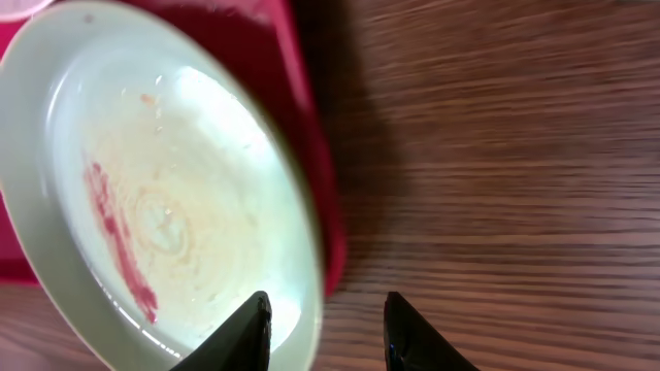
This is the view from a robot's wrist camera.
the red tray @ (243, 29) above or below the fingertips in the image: Above.
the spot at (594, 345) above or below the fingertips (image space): Below.
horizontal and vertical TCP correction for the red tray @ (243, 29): 26 mm left, 72 mm up.
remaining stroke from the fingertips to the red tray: 42 mm.
